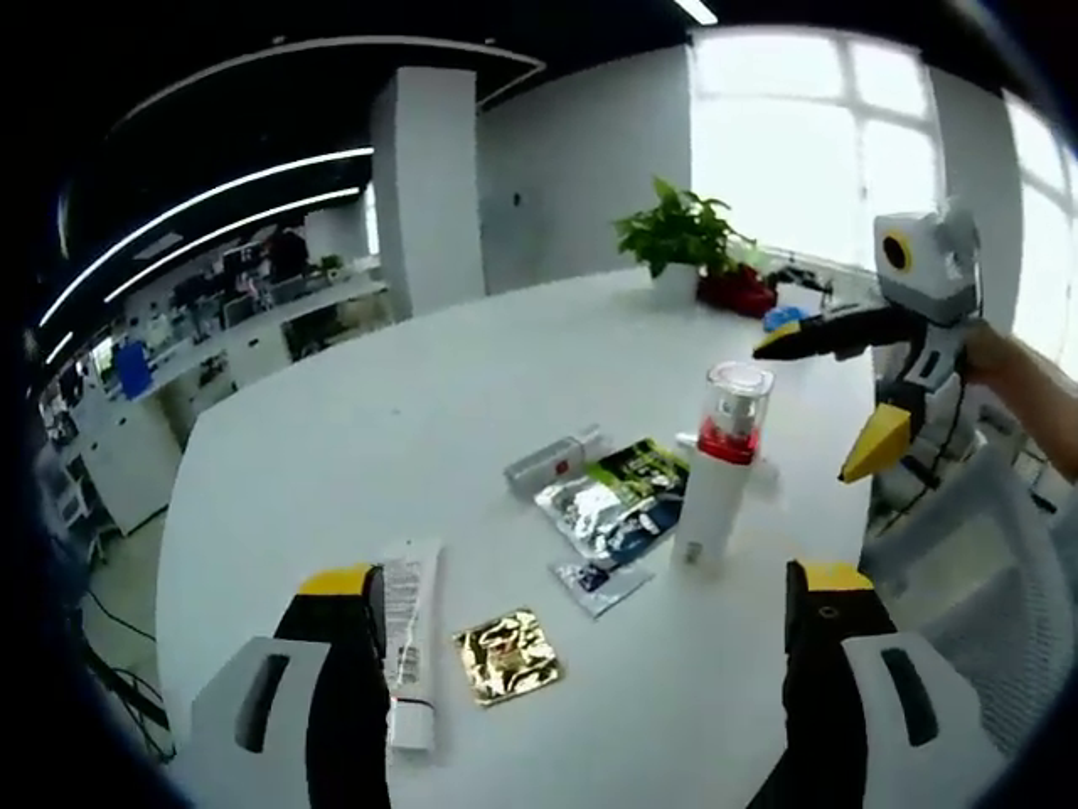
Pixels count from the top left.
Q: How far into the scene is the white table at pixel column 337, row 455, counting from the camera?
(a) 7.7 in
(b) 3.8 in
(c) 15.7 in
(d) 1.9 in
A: (c) 15.7 in
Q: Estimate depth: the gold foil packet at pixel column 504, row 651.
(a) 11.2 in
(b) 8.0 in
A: (b) 8.0 in
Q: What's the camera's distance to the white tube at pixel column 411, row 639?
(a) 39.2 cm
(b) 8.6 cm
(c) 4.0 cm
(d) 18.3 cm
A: (d) 18.3 cm
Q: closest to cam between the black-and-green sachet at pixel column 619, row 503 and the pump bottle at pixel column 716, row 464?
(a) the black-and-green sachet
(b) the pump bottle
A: (b) the pump bottle
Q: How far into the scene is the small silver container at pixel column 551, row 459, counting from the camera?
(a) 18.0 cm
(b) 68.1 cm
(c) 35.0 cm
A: (c) 35.0 cm
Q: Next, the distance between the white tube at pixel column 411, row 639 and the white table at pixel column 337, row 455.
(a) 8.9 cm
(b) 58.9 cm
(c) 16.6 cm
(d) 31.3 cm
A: (d) 31.3 cm
